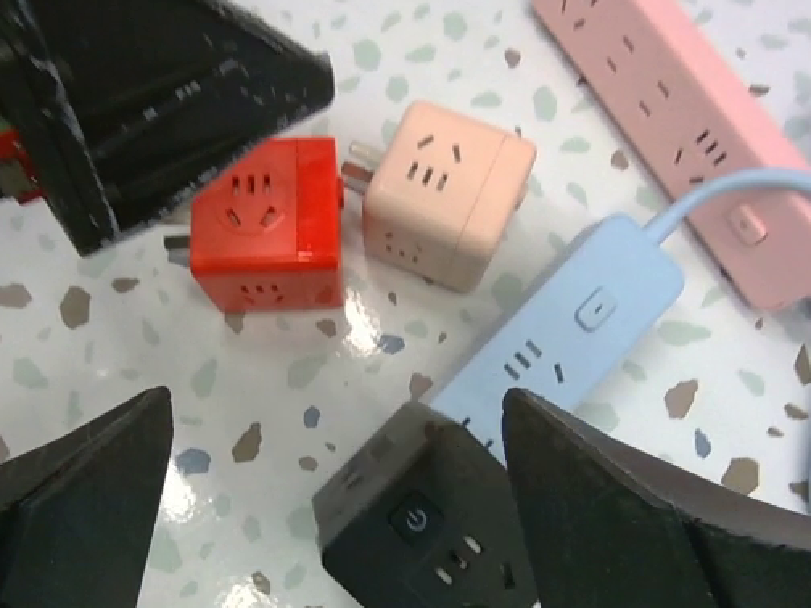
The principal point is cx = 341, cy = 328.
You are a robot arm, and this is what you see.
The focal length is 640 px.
Relative to the gripper's fingertips, what are the x, y and z of the blue power strip? Camera axes x right, y down, z forward; units cm.
(8.8, -1.5, 9.7)

How is the black cube adapter positioned relative to the gripper's fingertips? Answer with x, y, z in cm, where the camera axes are x right, y down, z forward.
(3.4, 5.2, 2.9)

